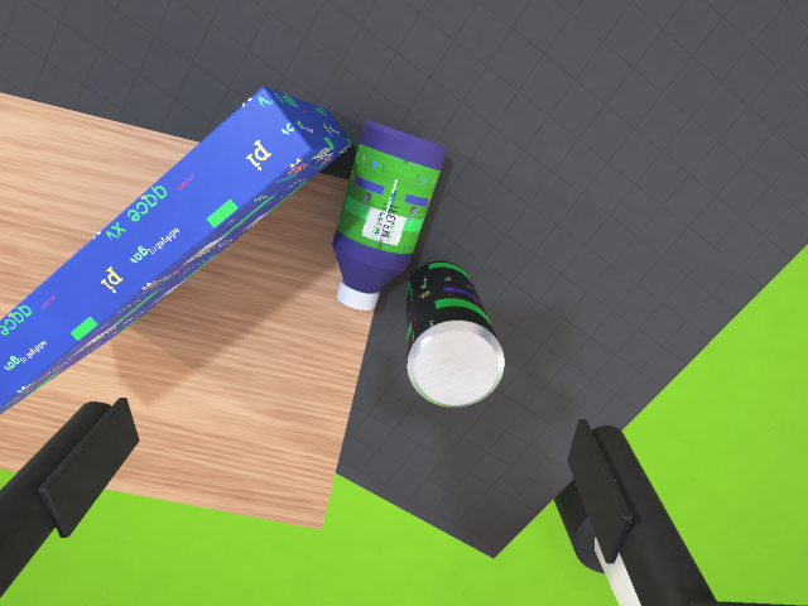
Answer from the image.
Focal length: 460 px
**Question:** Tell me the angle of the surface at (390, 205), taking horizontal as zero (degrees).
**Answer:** 6 degrees.

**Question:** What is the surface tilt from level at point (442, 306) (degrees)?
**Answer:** 90 degrees.

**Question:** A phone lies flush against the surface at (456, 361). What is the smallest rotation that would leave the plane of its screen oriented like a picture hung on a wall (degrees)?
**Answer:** 90 degrees.

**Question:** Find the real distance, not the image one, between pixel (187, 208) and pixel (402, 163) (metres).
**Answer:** 0.136 m.

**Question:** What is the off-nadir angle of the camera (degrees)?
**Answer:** 20 degrees.

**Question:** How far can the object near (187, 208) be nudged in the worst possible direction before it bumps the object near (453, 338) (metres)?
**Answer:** 0.103 m.

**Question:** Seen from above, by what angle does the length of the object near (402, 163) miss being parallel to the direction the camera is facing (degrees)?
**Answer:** 18 degrees.

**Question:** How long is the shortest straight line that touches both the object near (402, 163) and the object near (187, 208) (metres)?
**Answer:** 0.006 m.

